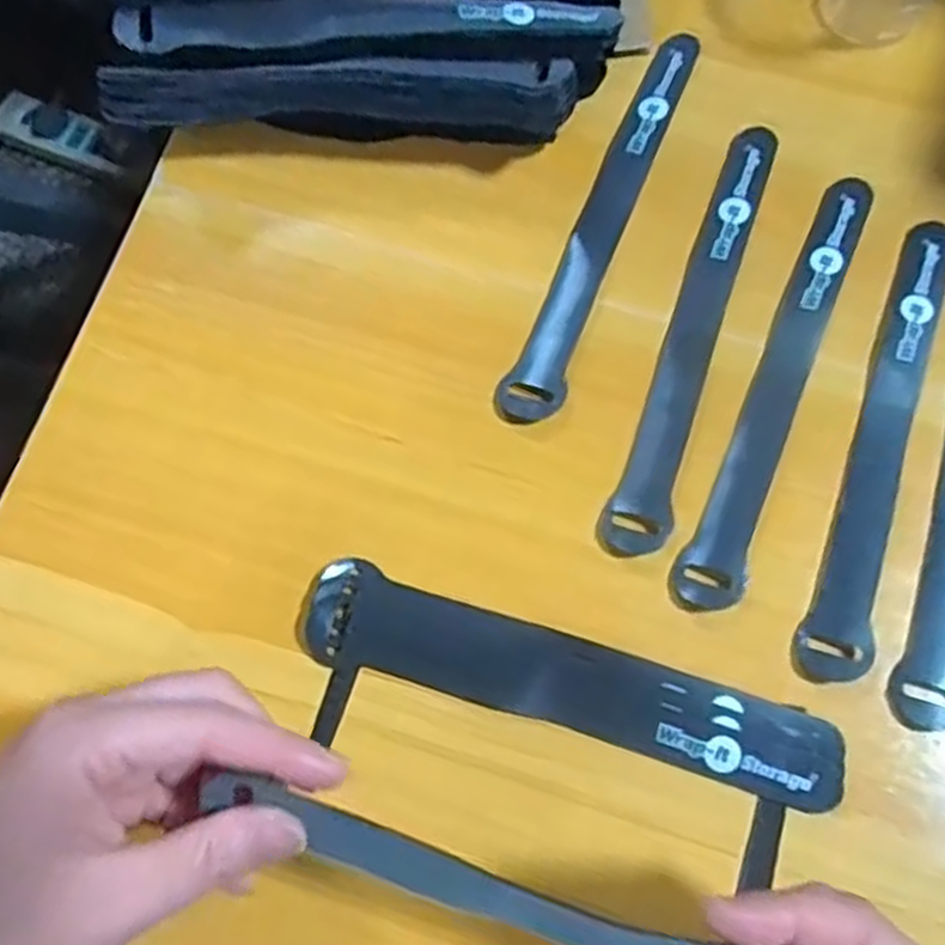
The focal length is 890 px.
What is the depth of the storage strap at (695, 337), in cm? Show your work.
Endpoints: (771, 132), (625, 557)
Real size ≈ 19.1 cm
Size in the image = √((771 − 625)² + (557 − 132)²) = 449 px
Depth = focal length × real size / size in the image = 890 × 19.1 / 449 = 37.9 cm
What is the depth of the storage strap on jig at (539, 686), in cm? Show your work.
Endpoints: (303, 600), (842, 778)
Real size ≈ 21.2 cm
Size in the image = √((842 − 303)² + (778 − 600)²) = 568 px
Depth = focal length × real size / size in the image = 890 × 21.2 / 568 = 33.2 cm
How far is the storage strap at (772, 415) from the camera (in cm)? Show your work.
Endpoints: (841, 181), (697, 611)
Real size ≈ 19.0 cm
Size in the image = √((841 − 697)² + (611 − 181)²) = 453 px
Depth = focal length × real size / size in the image = 890 × 19.0 / 453 = 37.3 cm
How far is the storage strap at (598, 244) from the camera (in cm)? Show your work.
Endpoints: (694, 36), (516, 422)
Real size ≈ 18.6 cm
Size in the image = √((694 − 516)² + (422 − 36)²) = 425 px
Depth = focal length × real size / size in the image = 890 × 18.6 / 425 = 39.0 cm
